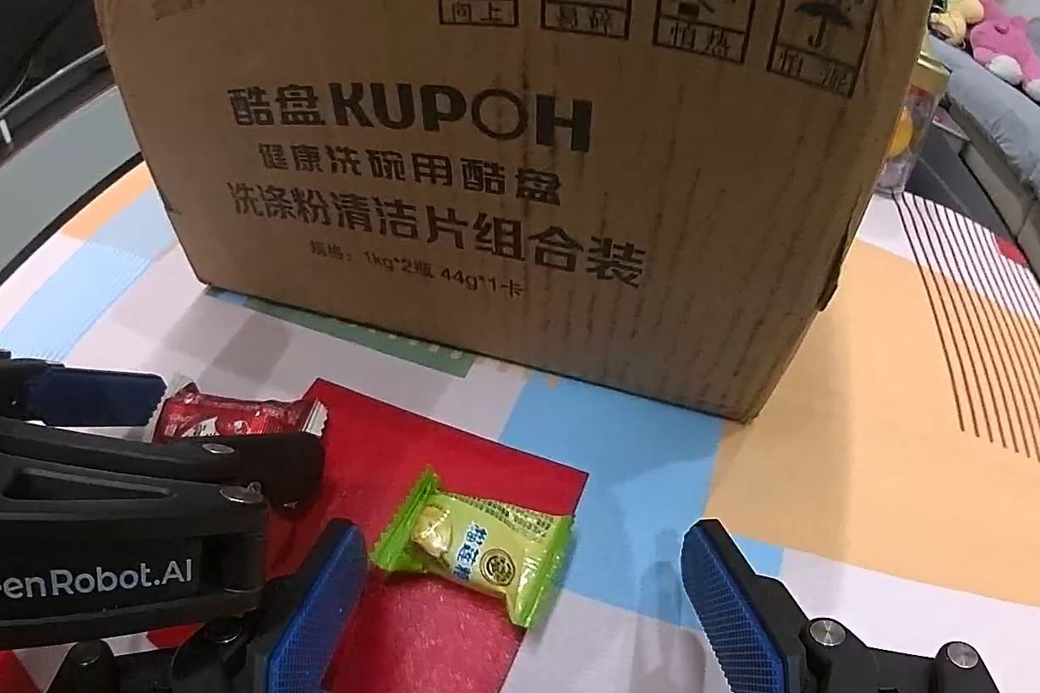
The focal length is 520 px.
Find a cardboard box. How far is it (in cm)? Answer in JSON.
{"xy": [559, 102], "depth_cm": 9.4}
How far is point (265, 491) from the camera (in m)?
0.107
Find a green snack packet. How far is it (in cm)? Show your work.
Pixel: (498, 548)
Opposite edges: (397, 510), (556, 575)
Size in pixels = √((556 − 397)² + (575 − 510)²) = 172 px
Physical size ≈ 4.2 cm
Distance = focal length × physical size ÷ size in pixels = 520 × 4.2 ÷ 172 = 12.7 cm
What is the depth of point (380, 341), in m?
0.180
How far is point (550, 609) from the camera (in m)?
0.122
